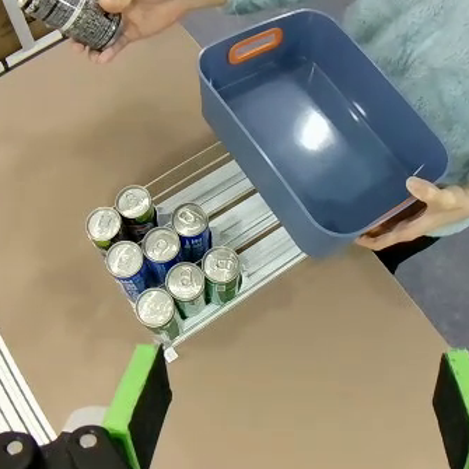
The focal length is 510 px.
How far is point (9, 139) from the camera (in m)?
0.85
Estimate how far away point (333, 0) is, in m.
2.29
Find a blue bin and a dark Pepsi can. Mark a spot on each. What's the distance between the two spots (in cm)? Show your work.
Blue bin: pixel (329, 143), depth ≈ 64.7 cm
Dark Pepsi can: pixel (161, 241), depth ≈ 66.2 cm
Difference in the image plane ≈ 25.7 cm
Depth difference = 66.2 - 64.7 = 1.5 cm
Distance = sqrt(difference in the image plane^2 + depth difference^2) = sqrt(25.7^2 + 1.5^2) = 25.7 cm
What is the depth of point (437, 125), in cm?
67.8
